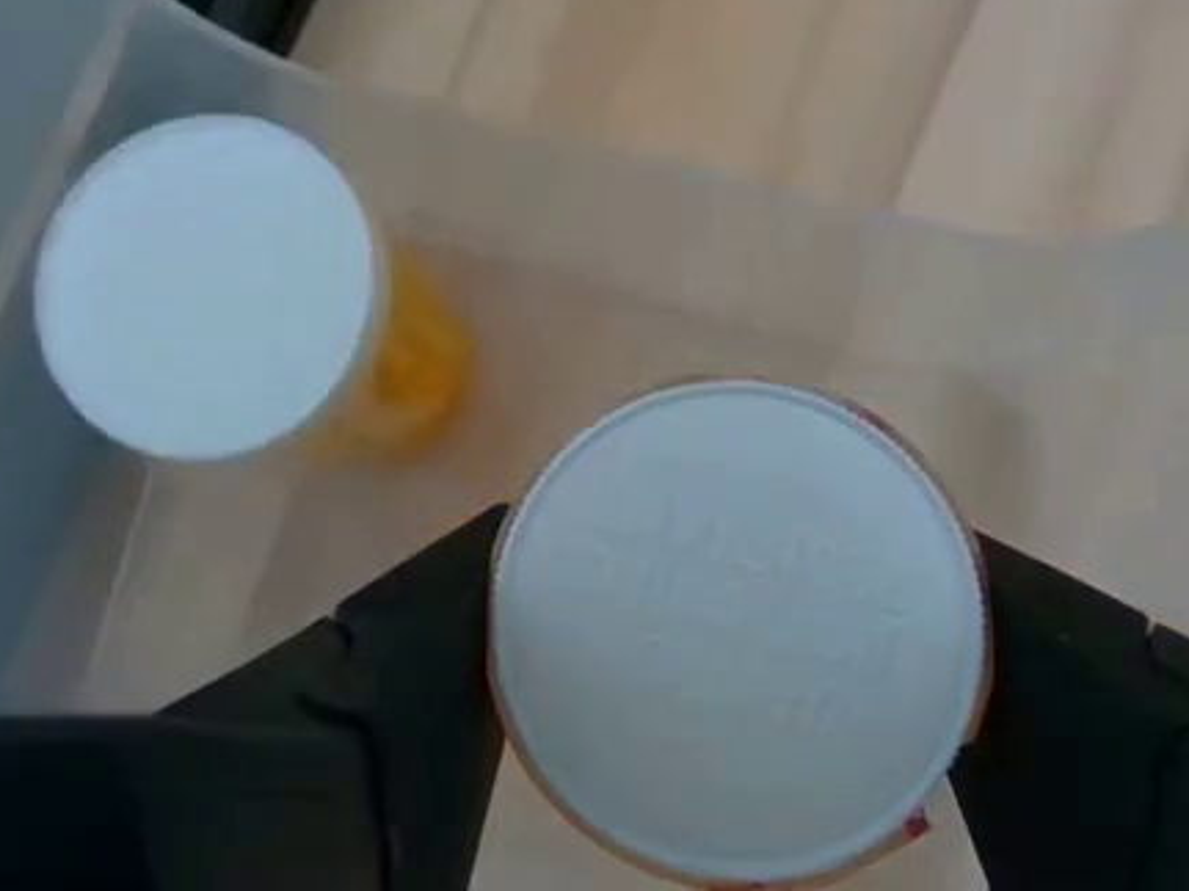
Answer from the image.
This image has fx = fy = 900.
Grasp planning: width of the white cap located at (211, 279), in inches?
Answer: 1.7 in
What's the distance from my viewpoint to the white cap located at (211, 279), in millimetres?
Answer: 113 mm
